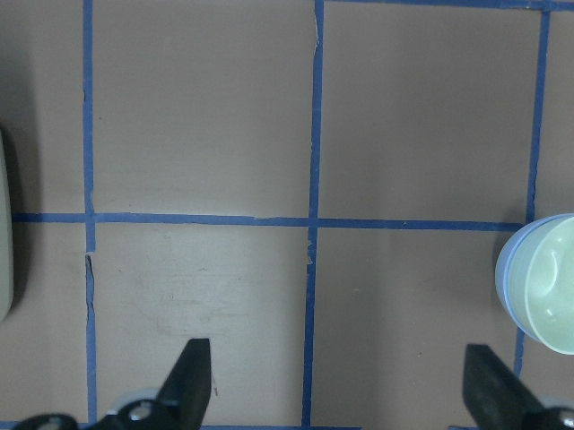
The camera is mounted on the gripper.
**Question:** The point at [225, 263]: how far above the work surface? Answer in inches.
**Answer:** approx. 0.0in

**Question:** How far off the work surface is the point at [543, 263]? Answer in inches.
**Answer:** approx. 0.6in

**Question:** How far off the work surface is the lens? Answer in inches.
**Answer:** approx. 17.8in

